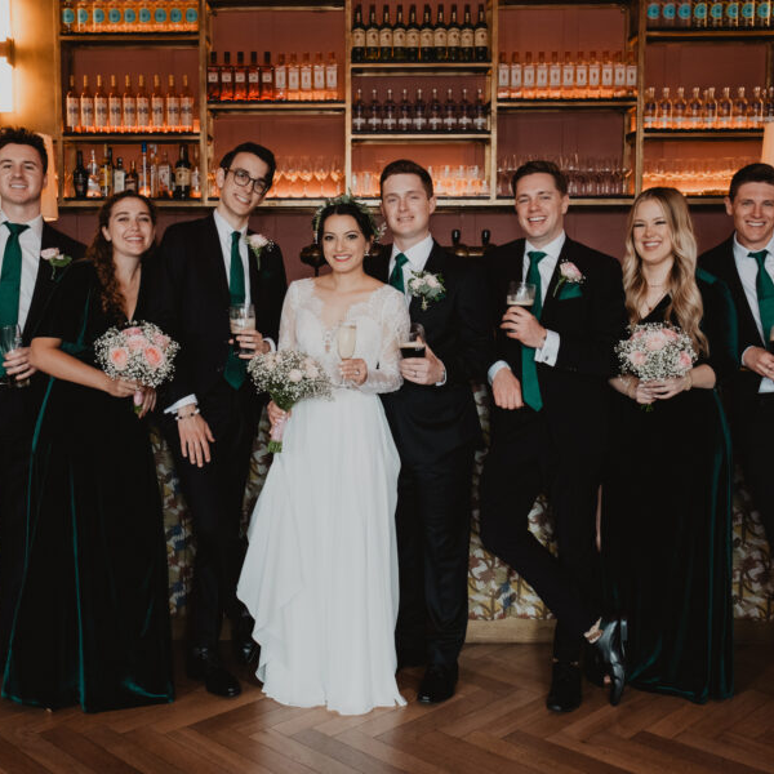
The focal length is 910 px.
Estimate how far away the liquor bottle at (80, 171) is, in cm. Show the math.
Edge pixels: (80, 150), (80, 199)
Actual size ≈ 31.6 cm
Apparent size = 199 − 150 = 49 px
Depth = focal length × actual size ÷ apparent size = 910 × 31.6 ÷ 49 = 586.9 cm
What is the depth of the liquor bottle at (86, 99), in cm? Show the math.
Edge pixels: (87, 75), (86, 132)
Actual size ≈ 36.5 cm
Apparent size = √((87 − 86)² + (132 − 75)²) = 57 px
Depth = focal length × actual size ÷ apparent size = 910 × 36.5 ÷ 57 = 582.7 cm
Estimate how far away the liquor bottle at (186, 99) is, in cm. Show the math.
Edge pixels: (186, 74), (186, 132)
Actual size ≈ 36.6 cm
Apparent size = 132 − 74 = 58 px
Depth = focal length × actual size ÷ apparent size = 910 × 36.6 ÷ 58 = 574.2 cm
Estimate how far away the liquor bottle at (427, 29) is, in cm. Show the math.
Edge pixels: (426, 3), (426, 62)
Actual size ≈ 36.6 cm
Apparent size = 62 − 3 = 59 px
Depth = focal length × actual size ÷ apparent size = 910 × 36.6 ÷ 59 = 564.5 cm
